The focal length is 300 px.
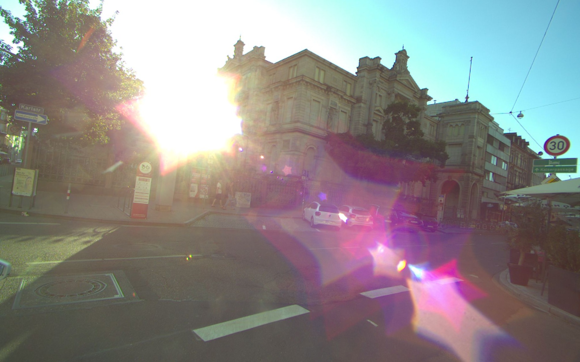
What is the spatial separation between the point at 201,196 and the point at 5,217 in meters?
11.2

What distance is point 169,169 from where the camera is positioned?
13.7 m

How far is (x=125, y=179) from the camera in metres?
17.5

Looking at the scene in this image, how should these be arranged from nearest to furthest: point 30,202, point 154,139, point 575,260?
1. point 575,260
2. point 30,202
3. point 154,139

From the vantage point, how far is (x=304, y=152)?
32.8 m

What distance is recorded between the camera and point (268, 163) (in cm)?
3586

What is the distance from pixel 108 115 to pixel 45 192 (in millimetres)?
5390

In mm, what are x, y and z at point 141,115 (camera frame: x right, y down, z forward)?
(-26575, -12512, 52754)

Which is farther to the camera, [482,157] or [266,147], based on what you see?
[482,157]

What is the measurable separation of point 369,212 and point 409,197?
28.2 metres

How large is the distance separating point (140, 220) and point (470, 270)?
11507 mm

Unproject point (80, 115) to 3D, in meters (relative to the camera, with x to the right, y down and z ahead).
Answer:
(-10.87, -3.64, 15.38)

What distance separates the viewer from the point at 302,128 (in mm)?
32424

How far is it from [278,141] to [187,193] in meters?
16.8

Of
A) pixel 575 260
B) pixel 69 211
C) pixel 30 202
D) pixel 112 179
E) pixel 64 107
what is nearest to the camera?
pixel 575 260

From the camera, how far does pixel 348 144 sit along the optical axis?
31.9 m

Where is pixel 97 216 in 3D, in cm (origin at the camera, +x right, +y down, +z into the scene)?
(-666, 92, 1022)

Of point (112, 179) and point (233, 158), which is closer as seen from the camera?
point (112, 179)

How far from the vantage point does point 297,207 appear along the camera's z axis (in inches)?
974

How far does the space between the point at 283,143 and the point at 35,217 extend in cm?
2607

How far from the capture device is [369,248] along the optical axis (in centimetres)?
1129

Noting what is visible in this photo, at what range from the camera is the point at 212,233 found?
10.5 m

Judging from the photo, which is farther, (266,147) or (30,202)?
(266,147)
